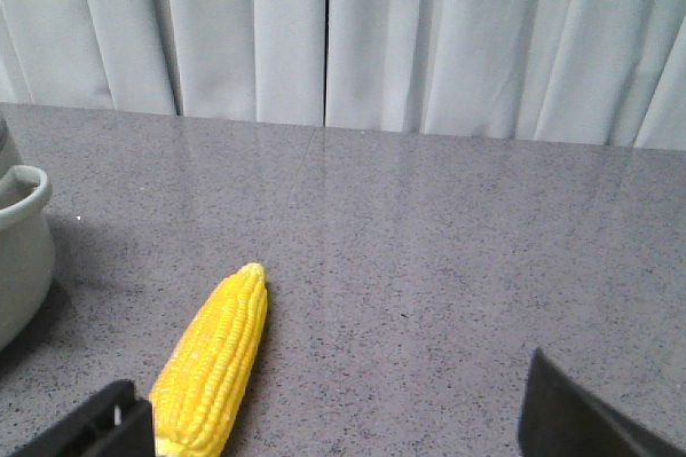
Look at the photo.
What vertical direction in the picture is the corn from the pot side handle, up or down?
down
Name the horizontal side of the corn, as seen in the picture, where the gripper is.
right
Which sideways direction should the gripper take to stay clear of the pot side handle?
right
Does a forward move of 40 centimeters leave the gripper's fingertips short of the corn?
nope
